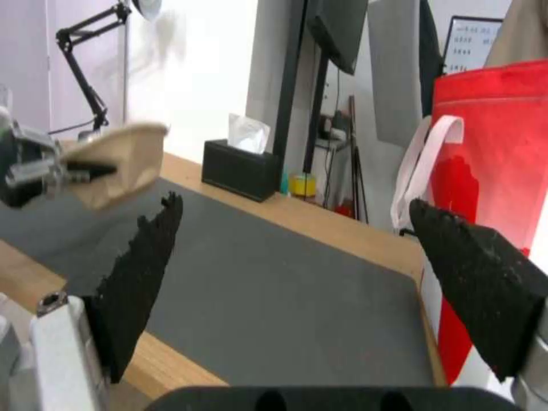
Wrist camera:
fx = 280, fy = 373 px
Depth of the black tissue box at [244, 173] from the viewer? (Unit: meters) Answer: about 0.796 m
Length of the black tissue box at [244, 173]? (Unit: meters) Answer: about 0.233 m
